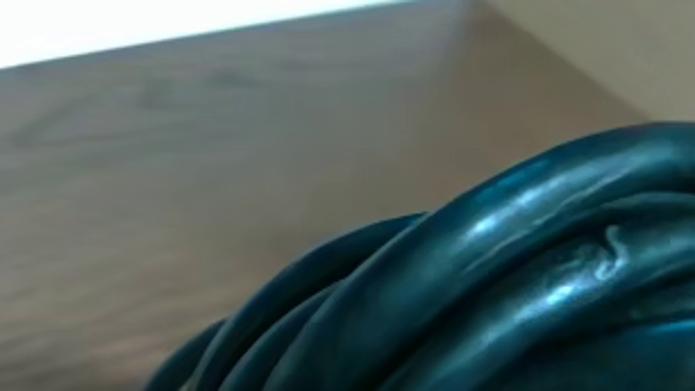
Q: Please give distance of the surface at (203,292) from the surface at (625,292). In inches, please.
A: Close to 19.1 inches.
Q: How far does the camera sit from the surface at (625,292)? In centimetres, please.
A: Depth: 7.4 centimetres.
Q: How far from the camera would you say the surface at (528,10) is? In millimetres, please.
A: That's 1030 millimetres.
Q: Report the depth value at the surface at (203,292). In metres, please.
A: It's roughly 0.537 metres from the lens.
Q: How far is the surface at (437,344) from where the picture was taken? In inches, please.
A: 2.8 inches.
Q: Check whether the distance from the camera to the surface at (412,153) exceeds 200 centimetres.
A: No
